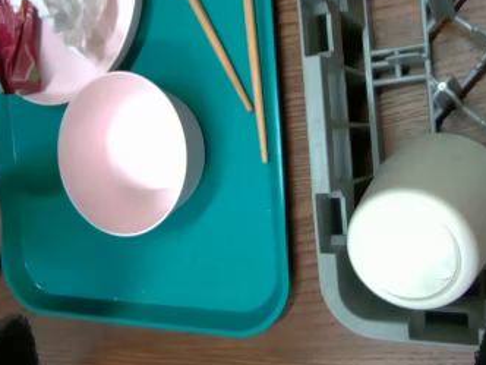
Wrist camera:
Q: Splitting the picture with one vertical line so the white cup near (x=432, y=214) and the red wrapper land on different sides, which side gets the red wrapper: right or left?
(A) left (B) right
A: A
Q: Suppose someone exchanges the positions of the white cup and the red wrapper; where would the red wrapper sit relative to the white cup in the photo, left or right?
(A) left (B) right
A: B
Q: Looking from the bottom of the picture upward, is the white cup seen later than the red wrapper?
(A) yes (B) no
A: B
